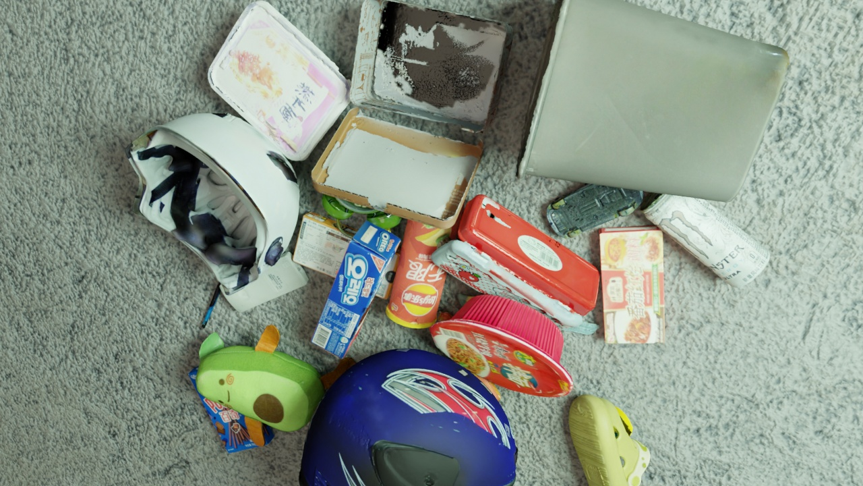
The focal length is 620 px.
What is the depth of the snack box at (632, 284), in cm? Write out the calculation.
Edges: (631, 227), (633, 343)
True size across the line of sight ~ 14.8 cm
Apparent size = sqrt((633 - 631)**2 + (343 - 227)**2) = 116 px
Depth = focal length * true size / apparent size = 620 * 14.8 / 116 = 79.1 cm
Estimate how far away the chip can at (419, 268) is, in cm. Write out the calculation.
Edges: (430, 225), (407, 327)
True size across the line of sight ~ 14.0 cm
Apparent size = sqrt((430 - 407)**2 + (327 - 225)**2) = 105 px
Depth = focal length * true size / apparent size = 620 * 14.0 / 105 = 82.7 cm
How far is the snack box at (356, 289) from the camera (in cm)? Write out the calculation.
Edges: (380, 227), (324, 350)
True size across the line of sight ~ 18.4 cm
Apparent size = sqrt((380 - 324)**2 + (350 - 227)**2) = 135 px
Depth = focal length * true size / apparent size = 620 * 18.4 / 135 = 84.5 cm
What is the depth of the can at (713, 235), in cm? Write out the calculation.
Edges: (659, 195), (758, 275)
True size across the line of sight ~ 15.0 cm
Apparent size = sqrt((758 - 659)**2 + (275 - 195)**2) = 127 px
Depth = focal length * true size / apparent size = 620 * 15.0 / 127 = 73.2 cm
